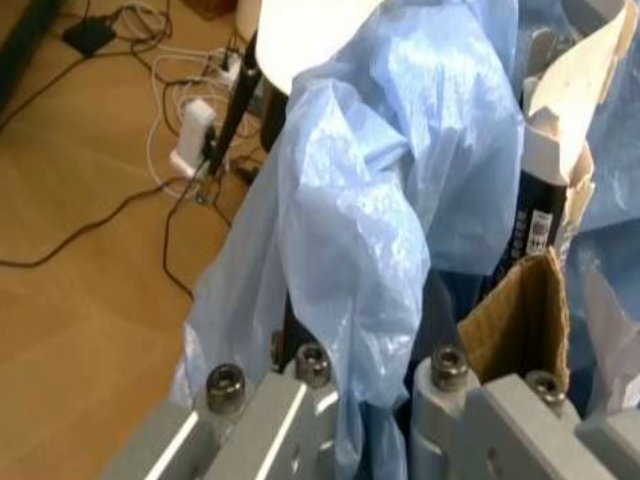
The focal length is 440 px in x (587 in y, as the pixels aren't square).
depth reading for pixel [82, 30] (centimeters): 144.7
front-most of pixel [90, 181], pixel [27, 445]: pixel [27, 445]
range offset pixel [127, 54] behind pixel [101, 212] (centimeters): 38.6
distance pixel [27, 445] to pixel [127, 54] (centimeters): 105.8
